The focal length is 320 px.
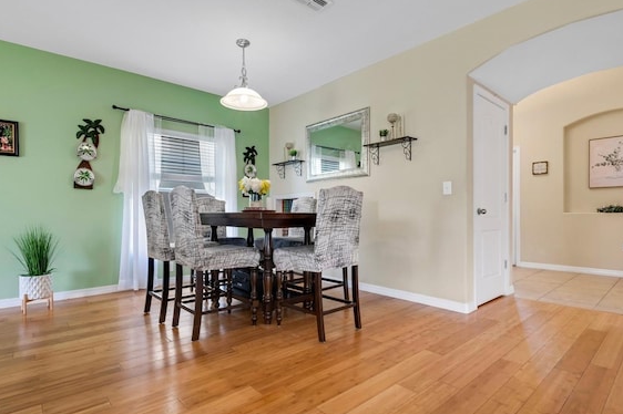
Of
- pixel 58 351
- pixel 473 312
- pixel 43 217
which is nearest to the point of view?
pixel 58 351

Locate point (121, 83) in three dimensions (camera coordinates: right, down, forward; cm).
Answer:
(-226, -147, 385)

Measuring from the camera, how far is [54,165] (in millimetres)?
3432

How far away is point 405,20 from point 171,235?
9.85 feet

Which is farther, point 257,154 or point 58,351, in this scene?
point 257,154

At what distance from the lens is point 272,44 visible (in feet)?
10.6

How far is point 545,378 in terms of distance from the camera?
171 centimetres

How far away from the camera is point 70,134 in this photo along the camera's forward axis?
3528mm

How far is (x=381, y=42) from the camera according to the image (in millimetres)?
3208

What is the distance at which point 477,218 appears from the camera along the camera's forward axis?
9.89 ft

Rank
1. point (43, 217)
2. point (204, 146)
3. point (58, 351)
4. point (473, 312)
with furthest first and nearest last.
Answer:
1. point (204, 146)
2. point (43, 217)
3. point (473, 312)
4. point (58, 351)

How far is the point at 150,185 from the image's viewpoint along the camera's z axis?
13.1ft

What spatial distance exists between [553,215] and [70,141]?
6511 mm

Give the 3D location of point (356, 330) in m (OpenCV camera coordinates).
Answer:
(0.34, 0.93, 2.43)

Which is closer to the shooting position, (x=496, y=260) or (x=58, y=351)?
(x=58, y=351)

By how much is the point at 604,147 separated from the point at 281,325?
517cm

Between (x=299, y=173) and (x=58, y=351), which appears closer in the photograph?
(x=58, y=351)

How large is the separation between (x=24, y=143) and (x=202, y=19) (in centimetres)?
223

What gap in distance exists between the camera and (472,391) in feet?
5.22

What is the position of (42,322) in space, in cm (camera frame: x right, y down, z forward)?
(-223, 96, 270)

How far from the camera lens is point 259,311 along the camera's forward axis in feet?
9.45

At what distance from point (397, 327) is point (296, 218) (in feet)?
3.78

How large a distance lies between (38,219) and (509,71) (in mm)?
4860
